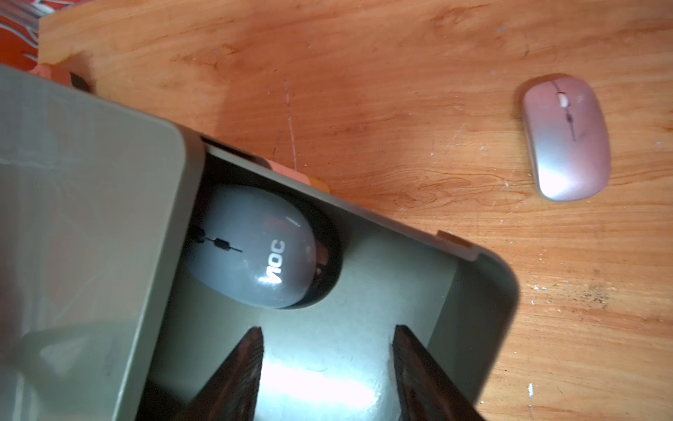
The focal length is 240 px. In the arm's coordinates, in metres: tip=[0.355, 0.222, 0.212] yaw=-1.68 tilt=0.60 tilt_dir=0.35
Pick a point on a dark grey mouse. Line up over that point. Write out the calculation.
Dark grey mouse: pixel (255, 247)
Spot straight below the gripper: (378, 262)
Offset right in the image ~ -0.043 m
Offset up in the image ~ 0.032 m
Image right, in the arm's axes = (cos(yaw), sin(yaw)) = (cos(-1.68), sin(-1.68)) = (-0.109, -0.994)
Image up, in the arm's axes = (-sin(yaw), cos(yaw)) = (0.994, -0.109)
Move = offset right * image right + offset up * image up = -0.043 * (-0.109, -0.994) + 0.032 * (0.994, -0.109) = (0.036, 0.039) m
Goal = tip + move = (0.355, 0.222) + (0.036, 0.039) = (0.391, 0.261) m
Distance to move = sqrt(0.036**2 + 0.039**2) = 0.053 m
Lined up already (within 0.02 m)? 0.053 >= 0.02, so no
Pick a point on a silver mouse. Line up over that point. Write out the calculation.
Silver mouse: pixel (566, 137)
Spot straight below the gripper: (378, 262)
Offset right in the image ~ 0.175 m
Offset up in the image ~ 0.119 m
Image right, in the arm's axes = (cos(yaw), sin(yaw)) = (cos(-1.68), sin(-1.68)) = (-0.109, -0.994)
Image up, in the arm's axes = (-sin(yaw), cos(yaw)) = (0.994, -0.109)
Move = offset right * image right + offset up * image up = 0.175 * (-0.109, -0.994) + 0.119 * (0.994, -0.109) = (0.099, -0.187) m
Goal = tip + move = (0.355, 0.222) + (0.099, -0.187) = (0.454, 0.035) m
Distance to move = sqrt(0.099**2 + (-0.187)**2) = 0.212 m
Lined up already (within 0.02 m)? 0.212 >= 0.02, so no
